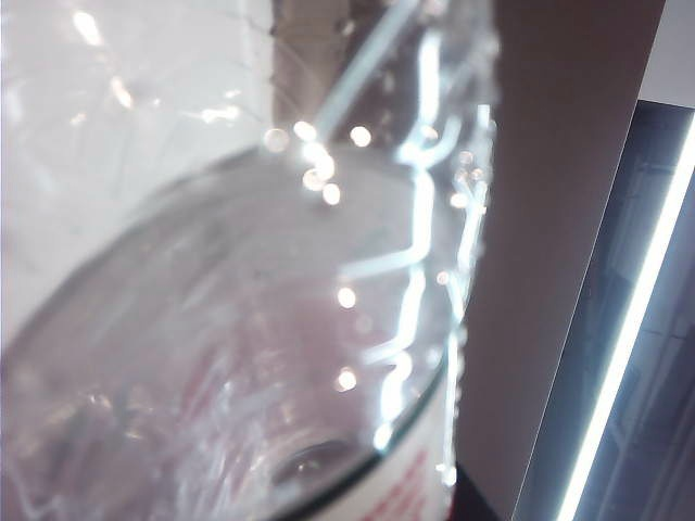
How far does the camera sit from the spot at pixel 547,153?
355 millimeters.
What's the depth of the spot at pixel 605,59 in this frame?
331 millimeters.
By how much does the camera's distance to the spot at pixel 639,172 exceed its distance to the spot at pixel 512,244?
1397 millimeters.
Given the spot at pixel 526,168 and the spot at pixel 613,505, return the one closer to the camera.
The spot at pixel 526,168.
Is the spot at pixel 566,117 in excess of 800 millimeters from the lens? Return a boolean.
False
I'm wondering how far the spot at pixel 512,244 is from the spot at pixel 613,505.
2485 millimeters.
